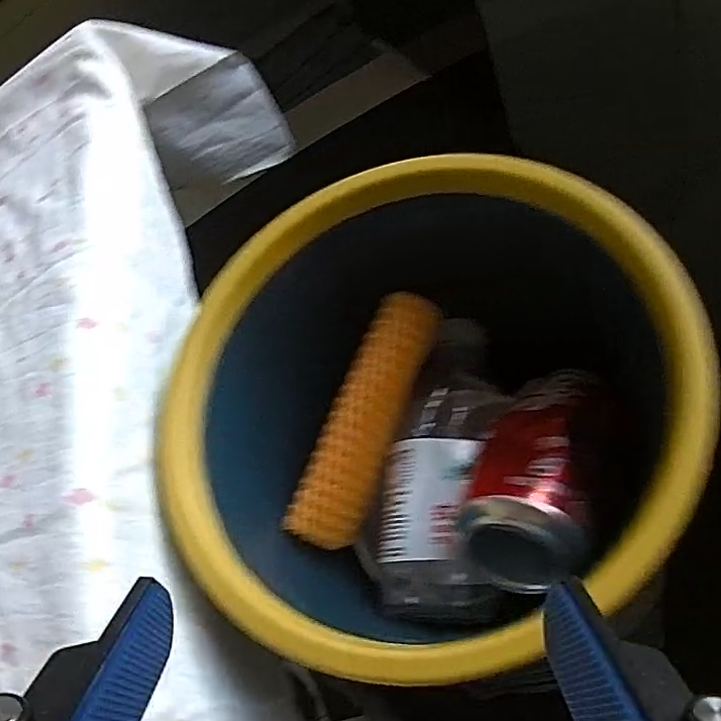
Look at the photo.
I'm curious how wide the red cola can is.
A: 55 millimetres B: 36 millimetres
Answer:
A
